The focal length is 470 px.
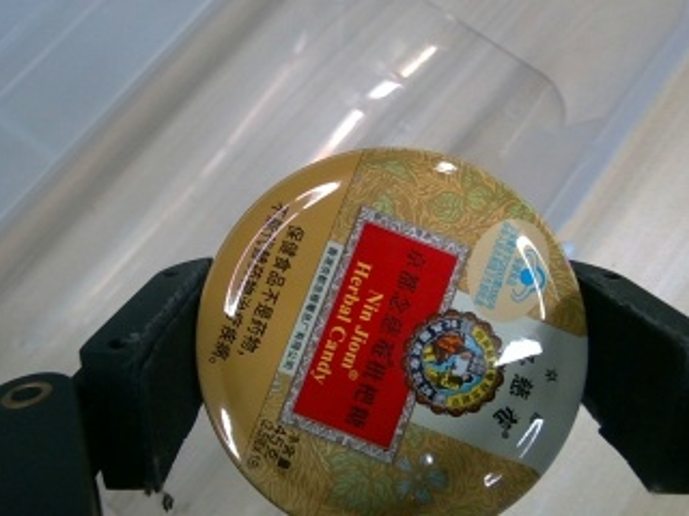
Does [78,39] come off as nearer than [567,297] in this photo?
No

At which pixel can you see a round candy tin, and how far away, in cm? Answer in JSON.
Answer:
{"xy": [392, 332], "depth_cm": 7.7}

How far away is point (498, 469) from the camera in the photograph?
2.99 inches

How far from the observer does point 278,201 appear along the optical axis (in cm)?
8.0

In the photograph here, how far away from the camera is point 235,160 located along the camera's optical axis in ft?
0.81

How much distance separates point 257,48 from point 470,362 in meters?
0.24

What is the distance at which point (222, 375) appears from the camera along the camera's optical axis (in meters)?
0.08

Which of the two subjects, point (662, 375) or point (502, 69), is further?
point (502, 69)

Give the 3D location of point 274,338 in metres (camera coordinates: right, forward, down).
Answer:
(-0.012, 0.077, 0.013)

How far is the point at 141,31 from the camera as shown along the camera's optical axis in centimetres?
26.2

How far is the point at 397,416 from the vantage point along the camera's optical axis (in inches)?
3.00

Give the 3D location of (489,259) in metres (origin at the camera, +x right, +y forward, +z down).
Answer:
(0.024, 0.079, 0.000)

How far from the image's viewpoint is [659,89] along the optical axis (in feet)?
0.84

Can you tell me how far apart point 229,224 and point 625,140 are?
0.21m

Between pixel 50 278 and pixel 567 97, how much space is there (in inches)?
11.30

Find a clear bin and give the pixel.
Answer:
(102, 138)

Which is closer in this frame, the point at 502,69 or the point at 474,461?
the point at 474,461

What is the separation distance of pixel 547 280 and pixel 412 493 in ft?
0.14

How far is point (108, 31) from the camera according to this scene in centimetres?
26.2
